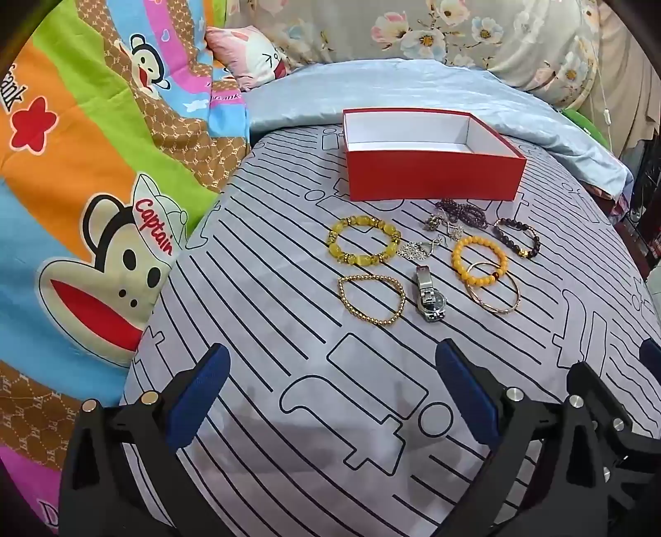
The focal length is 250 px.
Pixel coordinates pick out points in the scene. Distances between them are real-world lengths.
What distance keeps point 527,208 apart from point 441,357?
294mm

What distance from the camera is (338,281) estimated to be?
223 mm

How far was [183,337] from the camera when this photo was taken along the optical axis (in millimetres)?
202

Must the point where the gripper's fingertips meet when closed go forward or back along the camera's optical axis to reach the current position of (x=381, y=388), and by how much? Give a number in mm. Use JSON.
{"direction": "forward", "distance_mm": 33}

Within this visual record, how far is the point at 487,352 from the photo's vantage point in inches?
6.46

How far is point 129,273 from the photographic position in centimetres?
20.8

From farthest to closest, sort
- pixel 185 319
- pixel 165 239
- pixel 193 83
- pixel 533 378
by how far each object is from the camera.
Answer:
1. pixel 193 83
2. pixel 165 239
3. pixel 185 319
4. pixel 533 378

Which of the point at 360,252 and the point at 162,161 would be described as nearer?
the point at 360,252

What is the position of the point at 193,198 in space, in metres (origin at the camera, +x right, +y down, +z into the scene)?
(-0.211, -0.107, 0.340)

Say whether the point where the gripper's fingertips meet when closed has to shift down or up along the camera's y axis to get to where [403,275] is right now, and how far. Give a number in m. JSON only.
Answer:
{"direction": "up", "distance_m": 0.028}

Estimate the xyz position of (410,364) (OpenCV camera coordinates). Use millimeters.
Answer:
(59, 71, 171)

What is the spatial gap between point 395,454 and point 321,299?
13.9cm

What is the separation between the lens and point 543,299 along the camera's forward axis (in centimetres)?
18.1

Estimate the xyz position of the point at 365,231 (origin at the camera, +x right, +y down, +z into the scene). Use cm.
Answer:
(3.7, -3.8, 26.4)

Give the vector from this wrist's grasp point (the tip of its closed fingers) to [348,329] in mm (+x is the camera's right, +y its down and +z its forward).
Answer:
(14, 13, 66)

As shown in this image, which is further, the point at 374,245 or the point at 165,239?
the point at 165,239

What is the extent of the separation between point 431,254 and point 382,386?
135 millimetres

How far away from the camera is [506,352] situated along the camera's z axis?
160 mm

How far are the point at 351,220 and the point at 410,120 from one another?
24.6cm

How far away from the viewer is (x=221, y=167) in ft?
1.474

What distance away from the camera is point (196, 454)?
0.437 feet

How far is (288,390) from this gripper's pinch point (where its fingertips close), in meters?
0.073

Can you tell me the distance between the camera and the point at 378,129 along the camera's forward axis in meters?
0.381

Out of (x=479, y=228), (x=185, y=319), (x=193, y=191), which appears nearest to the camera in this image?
(x=185, y=319)

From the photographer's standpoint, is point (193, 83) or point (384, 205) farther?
point (193, 83)

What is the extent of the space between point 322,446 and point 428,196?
10.94 inches

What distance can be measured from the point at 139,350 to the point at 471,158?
0.408m
